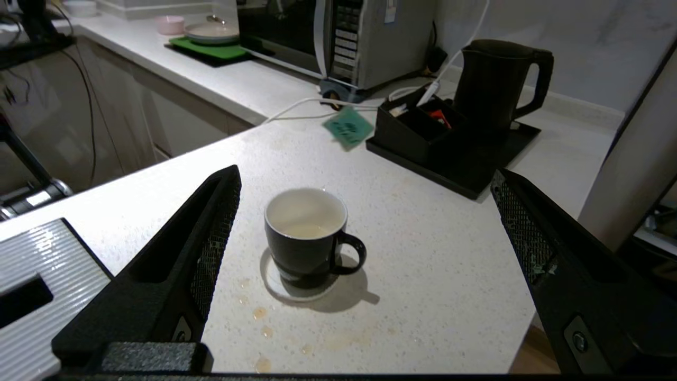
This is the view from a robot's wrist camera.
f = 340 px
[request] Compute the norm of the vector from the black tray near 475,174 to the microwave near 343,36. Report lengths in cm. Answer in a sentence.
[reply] The straight-line distance between the black tray near 475,174 and the microwave near 343,36 is 42.6 cm.
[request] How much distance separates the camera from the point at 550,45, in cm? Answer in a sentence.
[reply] The picture puts the point at 550,45 at a depth of 84.3 cm.
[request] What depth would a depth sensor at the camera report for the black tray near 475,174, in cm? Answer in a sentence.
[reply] The depth of the black tray near 475,174 is 59.9 cm.
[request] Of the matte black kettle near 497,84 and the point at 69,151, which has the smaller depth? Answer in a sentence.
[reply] Between the matte black kettle near 497,84 and the point at 69,151, the one closer to the camera is the matte black kettle near 497,84.
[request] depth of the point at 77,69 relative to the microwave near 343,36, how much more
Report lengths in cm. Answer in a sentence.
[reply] The depth of the point at 77,69 exceeds that of the microwave near 343,36 by 50.5 cm.
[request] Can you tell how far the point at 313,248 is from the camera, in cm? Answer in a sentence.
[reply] The point at 313,248 has a depth from the camera of 35.8 cm.
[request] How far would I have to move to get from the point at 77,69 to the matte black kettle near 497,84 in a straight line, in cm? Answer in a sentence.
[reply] The point at 77,69 and the matte black kettle near 497,84 are 145.3 cm apart.
